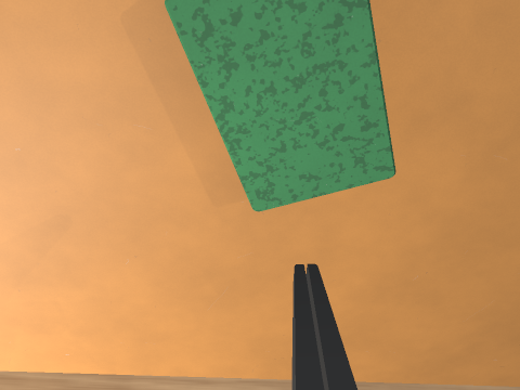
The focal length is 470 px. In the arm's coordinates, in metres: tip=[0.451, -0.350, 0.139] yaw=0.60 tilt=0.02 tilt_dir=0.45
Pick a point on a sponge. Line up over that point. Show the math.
Sponge: pixel (290, 92)
Where the gripper would land: (277, 85)
Offset right in the picture: about 0.006 m
Offset up in the picture: about -0.003 m
Picture right, in the arm's axes = (cos(yaw), sin(yaw)) = (cos(0.60), sin(0.60)) = (0.825, 0.565)
Picture up, in the arm's axes = (-sin(yaw), cos(yaw)) = (-0.565, 0.825)
Move = offset right * picture right + offset up * picture up = 0.006 * (0.825, 0.565) + (-0.003) * (-0.565, 0.825) = (0.007, 0.001) m
Goal = tip + move = (0.451, -0.350) + (0.007, 0.001) = (0.458, -0.349) m
Length of the move = sqrt(0.007^2 + 0.001^2) = 0.007 m
Lined up before moving (within 0.02 m)? 0.007 < 0.02, so yes
